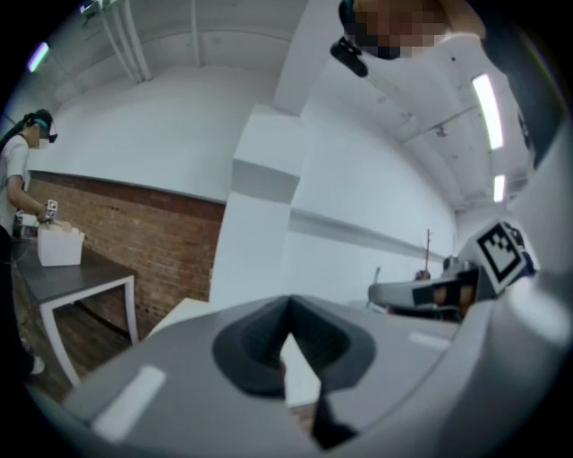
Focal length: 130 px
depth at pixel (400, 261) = 148.2 cm
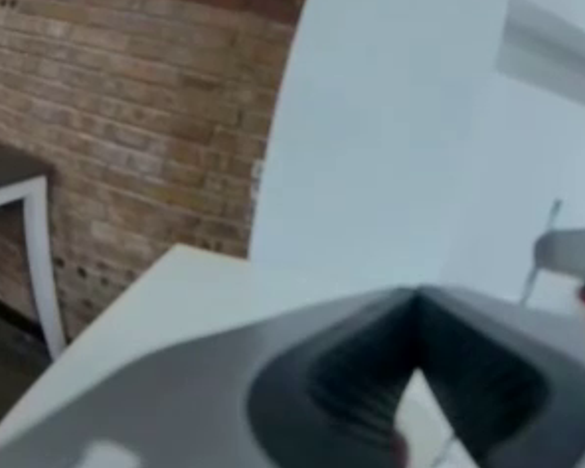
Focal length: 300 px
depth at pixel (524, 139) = 61.9 cm
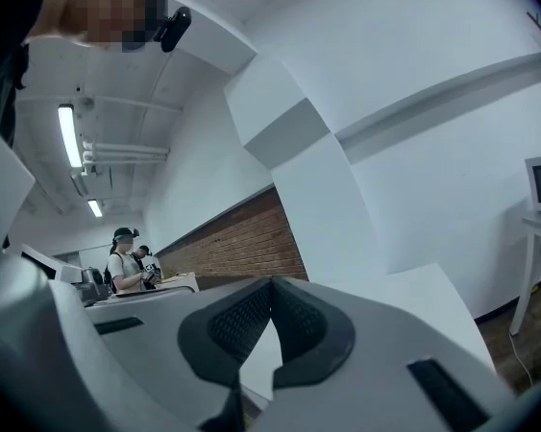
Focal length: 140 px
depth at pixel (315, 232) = 72.3 cm
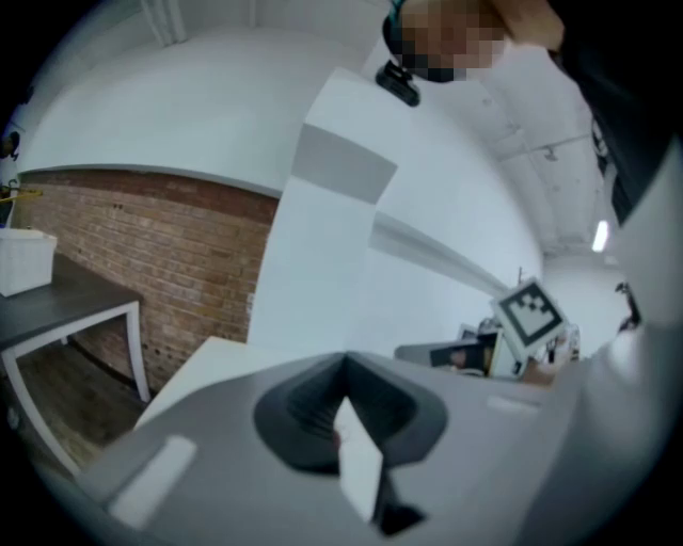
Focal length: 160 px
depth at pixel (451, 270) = 115.9 cm
